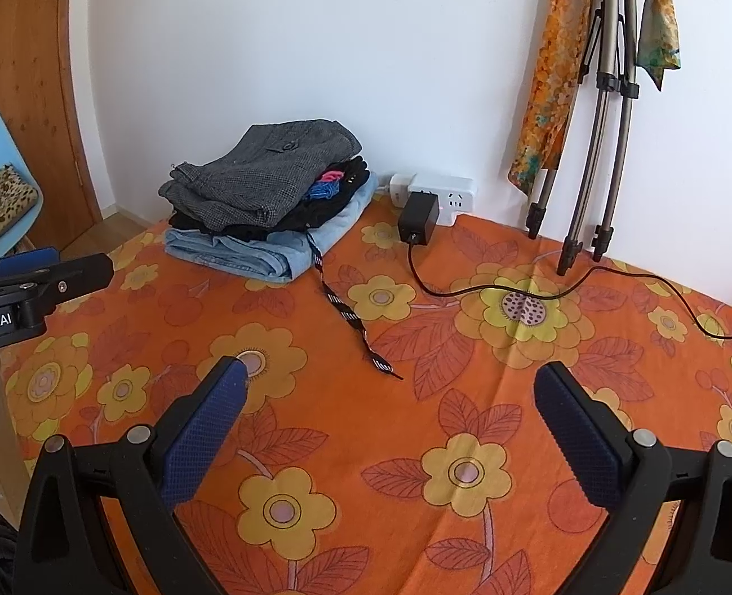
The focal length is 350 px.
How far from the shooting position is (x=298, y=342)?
0.326m

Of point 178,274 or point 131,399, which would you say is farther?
point 178,274

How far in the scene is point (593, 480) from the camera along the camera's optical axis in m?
0.065

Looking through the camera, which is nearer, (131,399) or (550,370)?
(550,370)

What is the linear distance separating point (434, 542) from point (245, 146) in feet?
1.843

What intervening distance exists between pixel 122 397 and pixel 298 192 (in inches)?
11.51

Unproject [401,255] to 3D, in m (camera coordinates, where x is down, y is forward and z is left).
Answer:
(-0.051, 0.420, -0.043)

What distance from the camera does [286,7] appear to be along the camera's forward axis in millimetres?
413

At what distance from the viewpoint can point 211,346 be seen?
0.313 m

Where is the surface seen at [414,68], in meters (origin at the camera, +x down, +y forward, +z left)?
(-0.305, 0.392, -0.061)

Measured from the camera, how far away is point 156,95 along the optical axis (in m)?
0.721

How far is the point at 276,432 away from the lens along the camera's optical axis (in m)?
0.255

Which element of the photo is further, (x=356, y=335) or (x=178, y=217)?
(x=178, y=217)

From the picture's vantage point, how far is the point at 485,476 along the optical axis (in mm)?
218

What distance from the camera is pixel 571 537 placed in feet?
0.551

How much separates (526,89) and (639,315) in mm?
305

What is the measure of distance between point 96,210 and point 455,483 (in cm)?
192.5

